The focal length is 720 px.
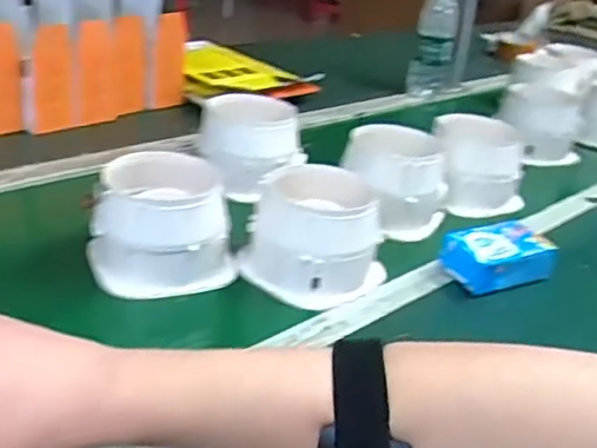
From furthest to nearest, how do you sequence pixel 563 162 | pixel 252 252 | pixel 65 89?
pixel 563 162
pixel 65 89
pixel 252 252

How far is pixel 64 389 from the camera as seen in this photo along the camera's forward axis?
275mm

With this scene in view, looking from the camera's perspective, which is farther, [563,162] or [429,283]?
[563,162]

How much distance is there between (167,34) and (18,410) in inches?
33.59

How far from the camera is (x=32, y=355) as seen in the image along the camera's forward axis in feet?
0.928

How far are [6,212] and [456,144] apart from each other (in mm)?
624

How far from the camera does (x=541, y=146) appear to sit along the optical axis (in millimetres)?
1129

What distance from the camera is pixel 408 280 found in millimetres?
757

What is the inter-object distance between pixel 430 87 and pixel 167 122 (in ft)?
1.727

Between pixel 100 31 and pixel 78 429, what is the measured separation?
2.660 ft

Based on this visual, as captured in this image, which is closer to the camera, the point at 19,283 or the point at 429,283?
the point at 429,283

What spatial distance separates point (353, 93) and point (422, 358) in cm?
192.5

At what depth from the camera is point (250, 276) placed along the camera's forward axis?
733 mm

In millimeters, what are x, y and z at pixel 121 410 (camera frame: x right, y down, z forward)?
(-67, 71, 275)

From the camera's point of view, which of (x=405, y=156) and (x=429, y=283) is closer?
(x=429, y=283)

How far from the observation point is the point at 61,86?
97.6 centimetres

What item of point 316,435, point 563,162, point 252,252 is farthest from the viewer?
point 563,162

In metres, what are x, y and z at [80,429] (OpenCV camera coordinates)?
(-0.082, 0.077, 0.272)

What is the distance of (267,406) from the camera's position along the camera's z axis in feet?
0.890

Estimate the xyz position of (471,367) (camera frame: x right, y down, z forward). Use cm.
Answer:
(6.4, 5.3, 26.4)

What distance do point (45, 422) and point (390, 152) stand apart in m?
0.628

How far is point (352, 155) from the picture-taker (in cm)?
86.6

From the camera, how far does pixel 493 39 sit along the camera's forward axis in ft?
5.897
